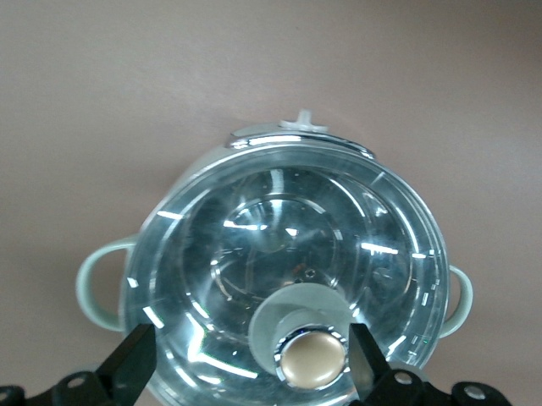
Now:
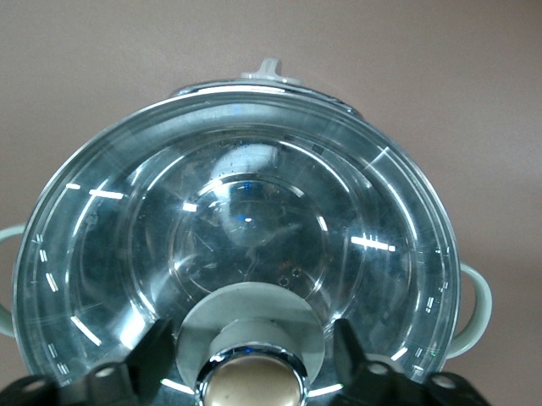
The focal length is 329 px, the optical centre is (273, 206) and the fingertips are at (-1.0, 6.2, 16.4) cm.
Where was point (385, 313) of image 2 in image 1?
[389, 305]
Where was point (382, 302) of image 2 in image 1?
[386, 296]
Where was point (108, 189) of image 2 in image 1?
[183, 213]
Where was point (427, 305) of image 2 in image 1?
[423, 299]
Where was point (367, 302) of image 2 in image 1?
[373, 295]
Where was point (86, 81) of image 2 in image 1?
[139, 116]
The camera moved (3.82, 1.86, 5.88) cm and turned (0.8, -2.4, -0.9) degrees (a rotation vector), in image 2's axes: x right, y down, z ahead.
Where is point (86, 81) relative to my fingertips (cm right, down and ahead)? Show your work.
Match in image 1: (139, 116)
Lens distortion: small
Without the rotation = (139, 116) rotated by (-0.8, 2.4, 0.9) degrees = (157, 120)
Shift in x = 157 - 86 = 71 px
Pixels from centre = 157 - 273 = -116 px
Depth = (focal length × move right - pixels from centre × move ahead) / shift = (329 × 3.82 - (-116) × 5.88) / 71 = (1256.78 - (-682.08)) / 71 = 1938.86 / 71 = 27.3 cm
Right of the camera ≈ -15.7 cm
Down from the camera ≈ -10.5 cm
From the fingertips = (right, down, depth) - fingertips = (-15.7, -10.5, 27.3) - (-1.0, 6.2, 16.4) = (-14.7, -16.7, 10.9) cm
Between the fingers? no
